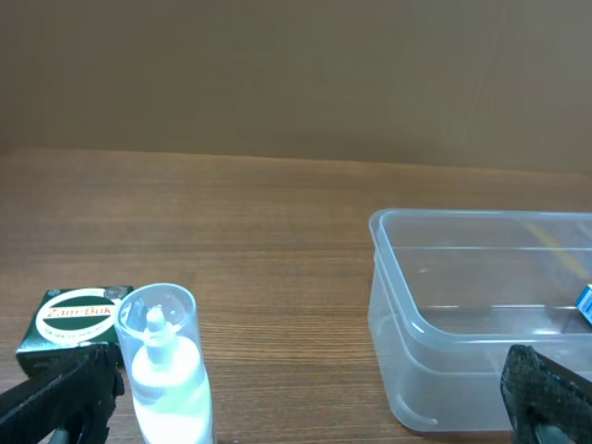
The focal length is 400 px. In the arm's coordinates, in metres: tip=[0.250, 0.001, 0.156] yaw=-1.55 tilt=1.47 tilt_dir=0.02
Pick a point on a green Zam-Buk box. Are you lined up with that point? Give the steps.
Green Zam-Buk box: pixel (72, 322)
Spot straight below the gripper: below the picture
Offset right in the picture: about -0.161 m
Offset up in the picture: about 0.137 m
Picture right, in the arm's axes = (cos(yaw), sin(yaw)) = (cos(-1.55), sin(-1.55)) = (0.021, -1.000)
Picture up, in the arm's axes = (-sin(yaw), cos(yaw)) = (1.000, 0.021)
Move = offset right * picture right + offset up * picture up = -0.161 * (0.021, -1.000) + 0.137 * (1.000, 0.021) = (0.134, 0.164) m
Target = tip + move = (0.250, 0.001) + (0.134, 0.164) = (0.384, 0.165) m
Length of the move = sqrt(0.134^2 + 0.164^2) = 0.212 m
Lined up (within 0.02 m)? 0.212 >= 0.02, so no
